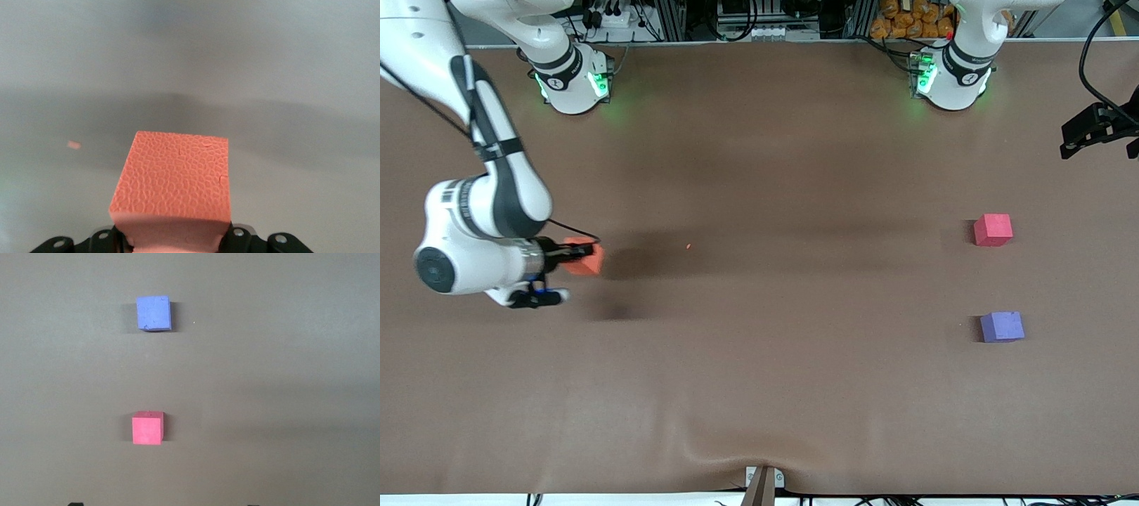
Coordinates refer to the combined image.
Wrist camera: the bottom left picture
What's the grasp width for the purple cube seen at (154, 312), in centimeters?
6.4 centimeters wide.

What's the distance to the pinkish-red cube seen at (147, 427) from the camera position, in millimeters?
The camera is 581 millimeters from the pinkish-red cube seen at (147, 427).

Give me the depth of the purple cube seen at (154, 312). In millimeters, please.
Somewhere near 524 millimeters.

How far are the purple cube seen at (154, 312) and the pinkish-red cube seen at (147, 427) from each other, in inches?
It's about 9.0 inches.

